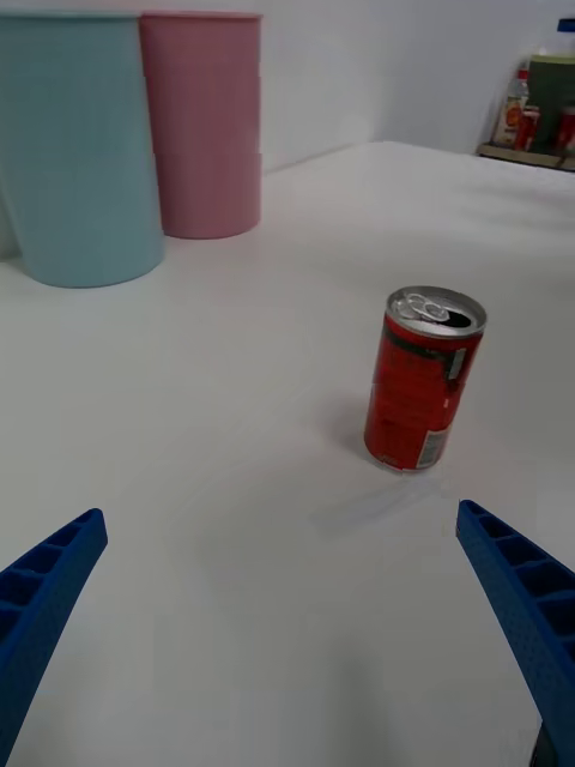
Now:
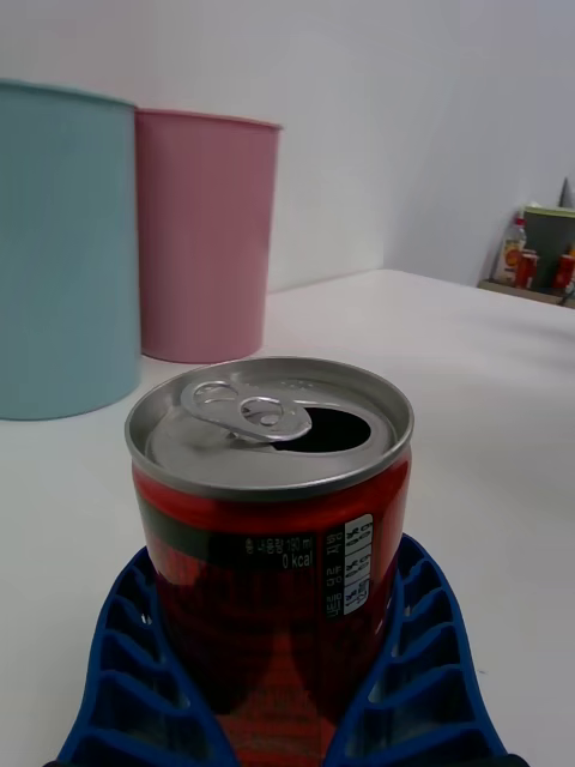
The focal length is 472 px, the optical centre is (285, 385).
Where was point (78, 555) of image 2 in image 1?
[149, 362]
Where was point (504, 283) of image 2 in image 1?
[504, 145]
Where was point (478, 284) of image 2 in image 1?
[476, 149]
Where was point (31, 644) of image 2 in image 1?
[134, 402]
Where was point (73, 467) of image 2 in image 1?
[131, 316]
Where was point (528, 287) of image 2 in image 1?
[527, 148]
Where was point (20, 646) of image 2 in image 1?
[129, 403]
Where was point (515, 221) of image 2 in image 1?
[519, 74]
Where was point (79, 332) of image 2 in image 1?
[119, 216]
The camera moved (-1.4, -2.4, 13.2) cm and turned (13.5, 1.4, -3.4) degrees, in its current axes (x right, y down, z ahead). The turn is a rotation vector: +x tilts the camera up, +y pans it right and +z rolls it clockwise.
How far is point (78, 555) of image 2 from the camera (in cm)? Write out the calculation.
In image 1: (149, 362)
Lens distortion: small
With the camera's turn undone = (149, 362) rotated by (-13.5, -1.4, 3.4) degrees = (133, 466)
Shift in y = 466 − 555 = -89 px
Pixels from centre = 466 − 385 = 81 px
Depth = (focal length × move down − pixels from centre × move ahead) ÷ shift = (472 × (-2.4) − 81 × 13.2) ÷ (-89) = (-1132.8 − 1069.2) ÷ (-89) = -2202 ÷ (-89) = 24.7 cm
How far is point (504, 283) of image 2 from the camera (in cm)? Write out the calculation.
In image 1: (504, 145)
Lens distortion: small
With the camera's turn undone = (504, 145) rotated by (-13.5, -1.4, 3.4) degrees = (483, 285)
Shift in x = 483 − 504 = -21 px
Pixels from centre = 483 − 285 = 198 px
Depth = (focal length × move right − pixels from centre × move ahead) ÷ shift = (472 × (-1.4) − 198 × 13.2) ÷ (-21) = (-660.8 − 2613.6) ÷ (-21) = -3274.4 ÷ (-21) = 155.9 cm
